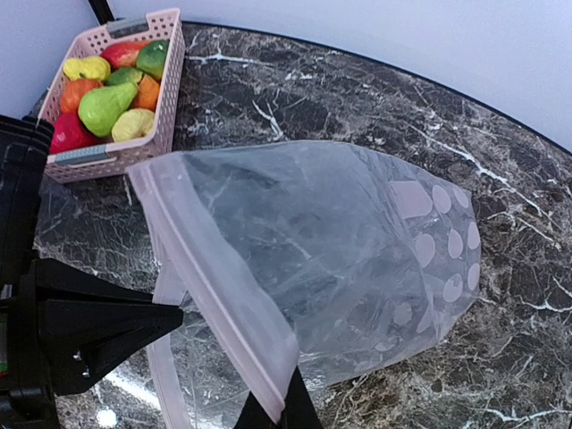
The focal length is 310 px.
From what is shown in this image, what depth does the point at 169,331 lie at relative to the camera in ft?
0.509

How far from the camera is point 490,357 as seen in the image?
0.968ft

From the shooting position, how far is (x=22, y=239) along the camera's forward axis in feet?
0.224

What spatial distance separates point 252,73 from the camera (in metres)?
0.458

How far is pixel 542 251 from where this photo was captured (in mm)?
343

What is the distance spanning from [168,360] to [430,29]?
0.550m

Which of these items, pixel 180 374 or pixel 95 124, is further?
pixel 95 124

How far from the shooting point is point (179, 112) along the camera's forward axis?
0.433m

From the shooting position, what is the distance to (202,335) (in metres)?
0.317

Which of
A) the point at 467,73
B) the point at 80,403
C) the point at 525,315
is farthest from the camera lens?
the point at 467,73

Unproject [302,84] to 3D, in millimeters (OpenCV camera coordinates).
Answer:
(39, -204, 448)

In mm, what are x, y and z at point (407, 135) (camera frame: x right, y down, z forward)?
(190, -117, 412)

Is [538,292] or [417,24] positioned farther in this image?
[417,24]

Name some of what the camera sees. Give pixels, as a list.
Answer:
- zip-top bag [357,259]

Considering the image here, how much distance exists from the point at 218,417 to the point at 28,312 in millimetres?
263

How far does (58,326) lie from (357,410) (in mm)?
308

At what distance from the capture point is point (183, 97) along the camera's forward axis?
443 millimetres

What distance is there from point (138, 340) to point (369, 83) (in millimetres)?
471
